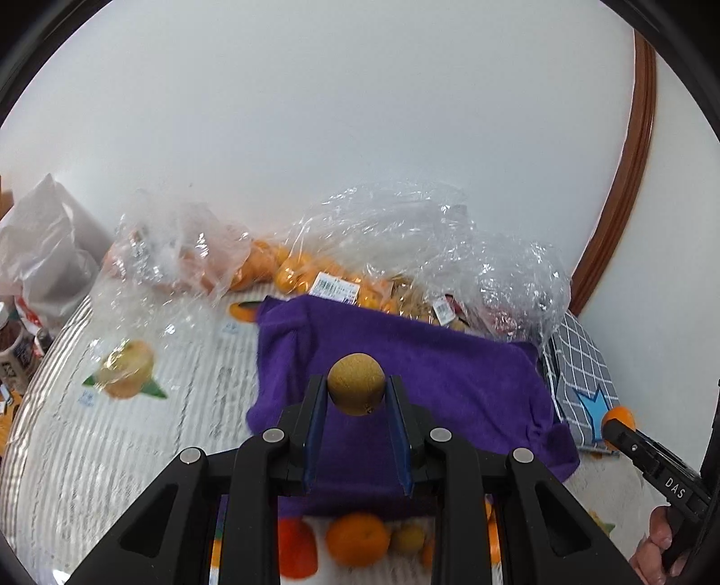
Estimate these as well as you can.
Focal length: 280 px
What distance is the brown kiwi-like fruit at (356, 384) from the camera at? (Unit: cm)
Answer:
11.4 cm
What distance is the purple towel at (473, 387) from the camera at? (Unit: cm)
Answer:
30.4 cm
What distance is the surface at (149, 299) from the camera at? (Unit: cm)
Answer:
21.7 cm
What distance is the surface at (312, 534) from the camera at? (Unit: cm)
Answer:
14.3 cm
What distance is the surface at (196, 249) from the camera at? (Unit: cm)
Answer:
25.1 cm
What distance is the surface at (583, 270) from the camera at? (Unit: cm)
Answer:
54.4 cm
